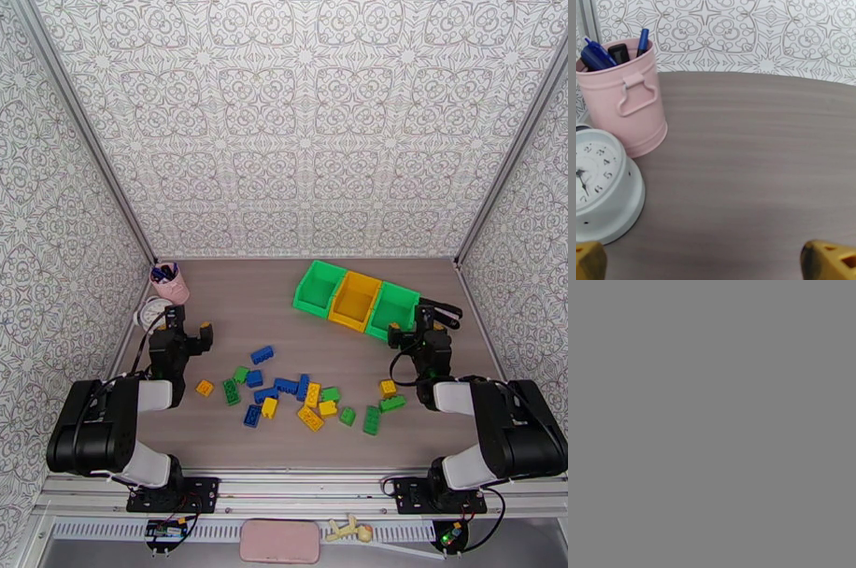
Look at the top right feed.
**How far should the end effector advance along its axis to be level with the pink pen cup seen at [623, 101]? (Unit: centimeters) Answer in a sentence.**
Along the tool axis, the pink pen cup seen at [623, 101] sits beyond the tool tip by 14.5 cm.

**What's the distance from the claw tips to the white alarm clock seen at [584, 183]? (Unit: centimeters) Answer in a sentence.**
The gap between the jaw tips and the white alarm clock seen at [584, 183] is about 13.8 cm.

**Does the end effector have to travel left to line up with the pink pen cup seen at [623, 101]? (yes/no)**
Yes

